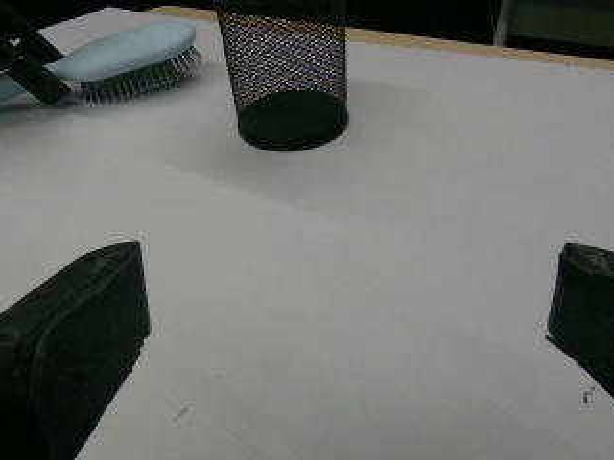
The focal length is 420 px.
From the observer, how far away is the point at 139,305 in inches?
3.21

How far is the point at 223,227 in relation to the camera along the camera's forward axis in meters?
0.234

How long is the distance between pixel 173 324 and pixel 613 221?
22.6cm

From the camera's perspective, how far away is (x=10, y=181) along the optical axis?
0.937 ft

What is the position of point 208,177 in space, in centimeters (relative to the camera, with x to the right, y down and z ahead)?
(-6.4, -3.4, 27.1)

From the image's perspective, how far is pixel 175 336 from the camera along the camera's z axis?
18.4 cm

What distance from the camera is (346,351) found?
172mm

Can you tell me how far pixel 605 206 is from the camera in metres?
0.222

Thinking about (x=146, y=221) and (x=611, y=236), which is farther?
(x=146, y=221)

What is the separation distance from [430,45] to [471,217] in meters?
0.317

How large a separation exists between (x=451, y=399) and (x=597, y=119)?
242 millimetres

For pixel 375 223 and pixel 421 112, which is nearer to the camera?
pixel 375 223

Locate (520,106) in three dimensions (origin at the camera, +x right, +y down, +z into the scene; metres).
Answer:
(0.159, -0.092, 0.307)

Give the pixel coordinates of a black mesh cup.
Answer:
(283,66)

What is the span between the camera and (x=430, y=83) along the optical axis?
0.347 m

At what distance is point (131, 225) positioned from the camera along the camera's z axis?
24.1 cm

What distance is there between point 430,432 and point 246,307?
0.303 feet

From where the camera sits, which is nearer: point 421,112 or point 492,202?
point 492,202

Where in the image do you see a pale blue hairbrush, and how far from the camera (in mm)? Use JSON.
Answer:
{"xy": [110, 50], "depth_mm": 350}
